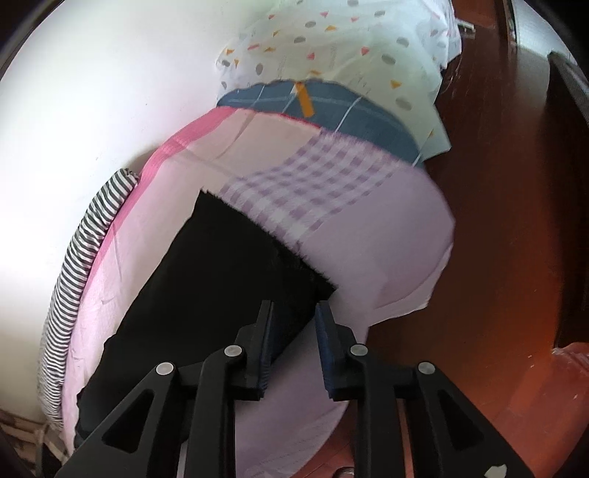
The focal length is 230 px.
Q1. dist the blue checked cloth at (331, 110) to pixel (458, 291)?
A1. That's roughly 57.2 cm.

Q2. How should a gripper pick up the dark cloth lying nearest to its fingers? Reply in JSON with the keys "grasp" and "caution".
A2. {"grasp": "pinch a raised fold or an edge of the cloth, then lift slowly", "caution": "avoid catching the fabric underneath"}

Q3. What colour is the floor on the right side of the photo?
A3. Reddish brown

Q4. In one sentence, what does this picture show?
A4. A two-fingered black gripper reaches towards a black cloth on a pink and pale purple fabric surface, with patterned fabrics nearby and a floor to the right.

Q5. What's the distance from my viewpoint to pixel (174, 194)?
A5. 30.8 cm.

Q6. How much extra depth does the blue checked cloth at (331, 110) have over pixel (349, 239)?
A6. I'd say 14.0 cm.

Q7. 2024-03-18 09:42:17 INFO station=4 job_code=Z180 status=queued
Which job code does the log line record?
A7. The log line records job code Z180.

